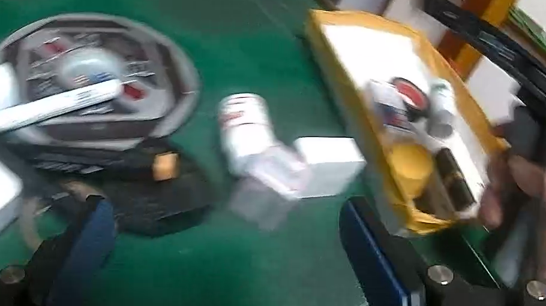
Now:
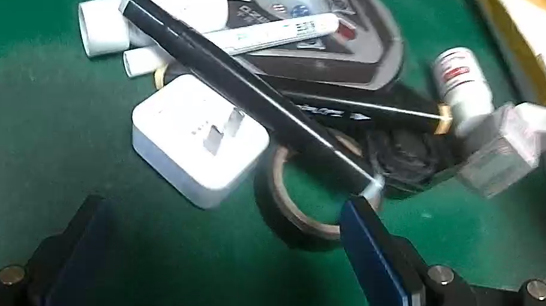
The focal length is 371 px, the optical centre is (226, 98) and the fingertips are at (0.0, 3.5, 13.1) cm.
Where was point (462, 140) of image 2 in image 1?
[237, 179]
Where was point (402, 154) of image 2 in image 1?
[141, 198]
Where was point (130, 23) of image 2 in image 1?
out of view
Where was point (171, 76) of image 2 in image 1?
out of view
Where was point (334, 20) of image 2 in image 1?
[116, 86]
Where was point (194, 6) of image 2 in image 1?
out of view
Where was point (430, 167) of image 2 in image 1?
[168, 208]
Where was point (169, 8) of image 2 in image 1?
out of view
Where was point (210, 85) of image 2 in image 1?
out of view
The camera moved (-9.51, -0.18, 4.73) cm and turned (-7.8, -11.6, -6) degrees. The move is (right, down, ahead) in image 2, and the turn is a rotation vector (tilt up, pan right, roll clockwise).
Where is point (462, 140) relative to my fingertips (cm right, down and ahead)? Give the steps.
Match in image 1: (237, 179)
Lens distortion: too large to triangulate
Depth ≈ 19.9 cm
Right of the camera ≈ 14.9 cm
Down from the camera ≈ 2.7 cm
Offset = (right, down, depth) - fingertips = (14.9, 2.7, 19.9) - (0.0, 3.5, 13.1) = (14.9, -0.8, 6.8) cm
Is that point where the fingertips would close? no
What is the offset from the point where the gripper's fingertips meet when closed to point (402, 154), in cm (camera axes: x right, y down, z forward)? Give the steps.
Match in image 1: (141, 198)
Lens distortion: too large to triangulate
Depth ≈ 15.7 cm
Right of the camera ≈ 8.2 cm
Down from the camera ≈ 2.6 cm
Offset = (right, down, depth) - fingertips = (8.2, 2.6, 15.7) - (0.0, 3.5, 13.1) = (8.2, -0.9, 2.6) cm
Is that point where the fingertips would close? no
